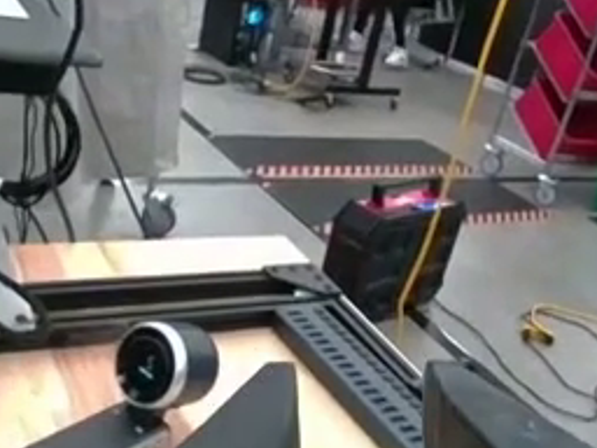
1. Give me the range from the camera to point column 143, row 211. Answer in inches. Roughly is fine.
~104 inches.
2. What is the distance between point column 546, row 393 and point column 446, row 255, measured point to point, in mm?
~568 millimeters.
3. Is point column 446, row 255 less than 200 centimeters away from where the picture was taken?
No.
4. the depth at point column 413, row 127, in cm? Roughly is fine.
~500 centimeters.
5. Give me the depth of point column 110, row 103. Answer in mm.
~2432 millimeters.
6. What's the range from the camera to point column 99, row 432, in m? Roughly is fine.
~0.50 meters.
